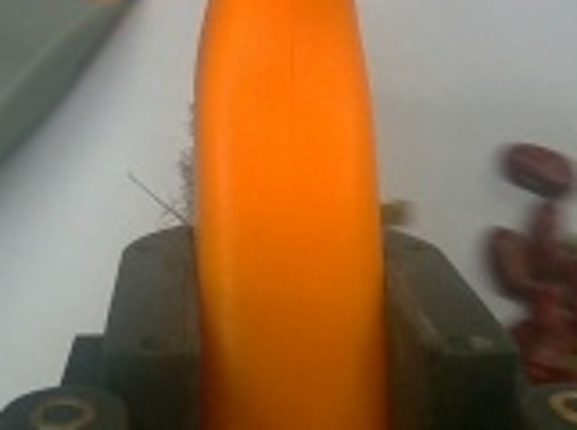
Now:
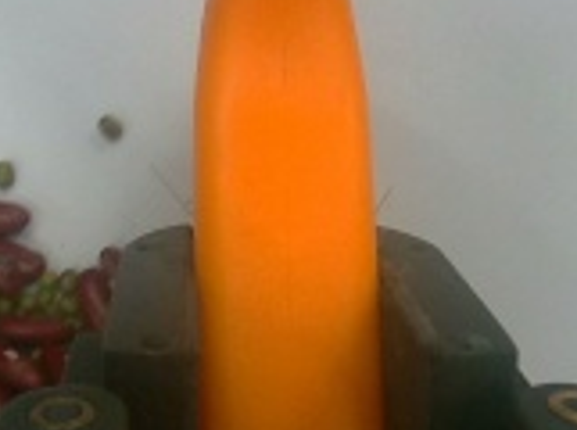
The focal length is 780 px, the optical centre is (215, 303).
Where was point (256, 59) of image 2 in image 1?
moved
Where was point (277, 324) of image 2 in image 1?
moved
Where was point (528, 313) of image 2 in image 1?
out of view
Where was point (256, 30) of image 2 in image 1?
moved
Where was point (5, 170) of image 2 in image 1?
out of view
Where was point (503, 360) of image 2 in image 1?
on the gripper
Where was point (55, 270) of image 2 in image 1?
out of view
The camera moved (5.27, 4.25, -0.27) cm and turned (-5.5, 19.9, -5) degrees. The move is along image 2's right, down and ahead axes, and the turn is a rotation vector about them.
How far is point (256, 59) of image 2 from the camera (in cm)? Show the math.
Same point in image 1: it moved, so can't triangulate
Estimated depth ≈ 7.9 cm
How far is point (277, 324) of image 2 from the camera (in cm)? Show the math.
Same point in image 1: it moved, so can't triangulate
Estimated depth ≈ 7.9 cm
